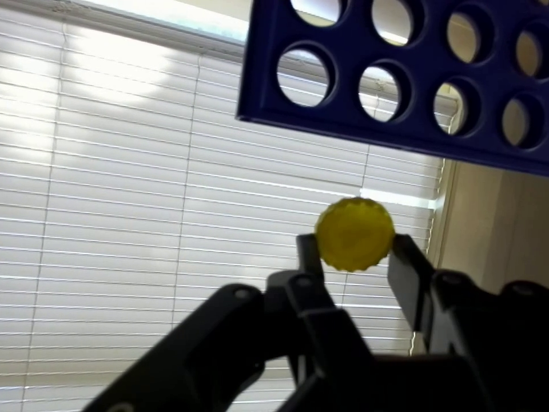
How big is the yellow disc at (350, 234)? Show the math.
Real size ≈ 2.9 cm
Endpoints: (317, 242), (392, 225)
Size in the image = √((392 − 317)² + (242 − 225)²) = 77 px
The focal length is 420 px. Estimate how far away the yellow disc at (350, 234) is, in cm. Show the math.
Depth = focal length × real size ÷ size in the image = 420 × 2.9 ÷ 77 = 15.8 cm
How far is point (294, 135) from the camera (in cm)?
74.6
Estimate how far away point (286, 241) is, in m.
0.762
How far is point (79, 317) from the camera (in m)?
0.661
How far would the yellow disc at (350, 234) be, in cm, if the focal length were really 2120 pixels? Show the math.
Depth = focal length × real size ÷ size in the image = 2120 × 2.9 ÷ 77 = 79.8 cm
